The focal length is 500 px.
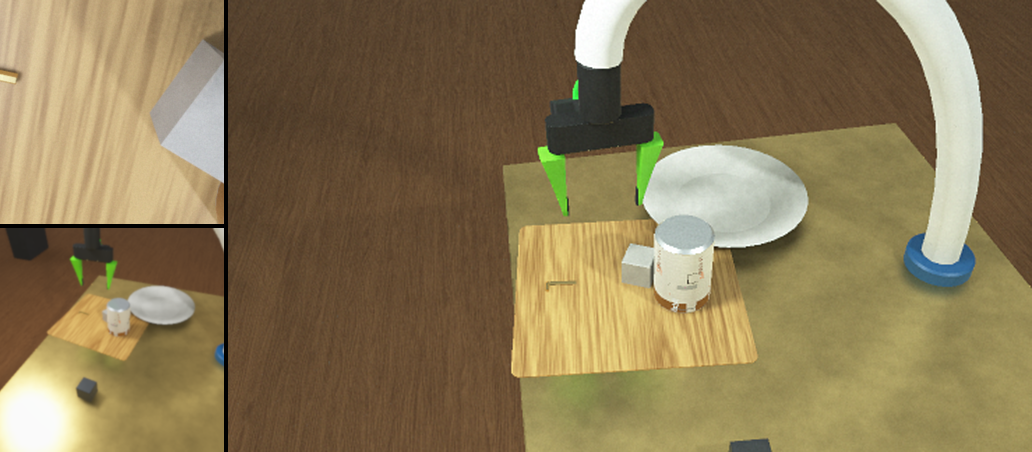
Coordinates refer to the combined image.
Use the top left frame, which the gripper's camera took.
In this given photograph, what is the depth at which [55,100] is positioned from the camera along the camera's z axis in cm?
22.7

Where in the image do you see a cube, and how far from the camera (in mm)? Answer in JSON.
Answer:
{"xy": [223, 117], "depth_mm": 191}

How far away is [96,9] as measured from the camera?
0.703 ft

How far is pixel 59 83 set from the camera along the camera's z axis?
0.736ft

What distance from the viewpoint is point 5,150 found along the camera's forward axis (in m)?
0.234

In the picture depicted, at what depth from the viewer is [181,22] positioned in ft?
0.716

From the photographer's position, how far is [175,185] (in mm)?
244
